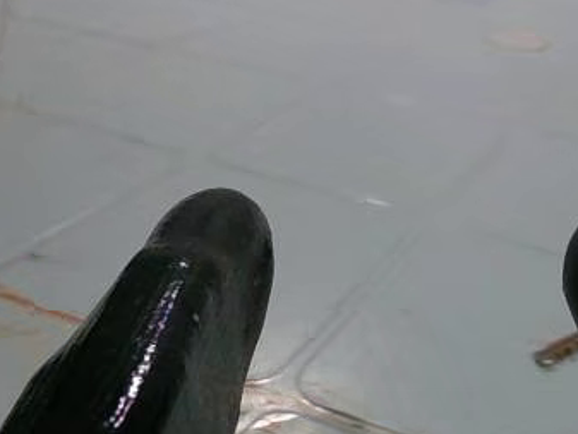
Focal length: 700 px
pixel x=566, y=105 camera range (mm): 402
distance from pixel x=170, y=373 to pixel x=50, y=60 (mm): 401
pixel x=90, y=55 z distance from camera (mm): 438
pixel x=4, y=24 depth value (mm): 482
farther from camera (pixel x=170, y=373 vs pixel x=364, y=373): pixel x=364, y=373
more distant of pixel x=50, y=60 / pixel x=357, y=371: pixel x=50, y=60
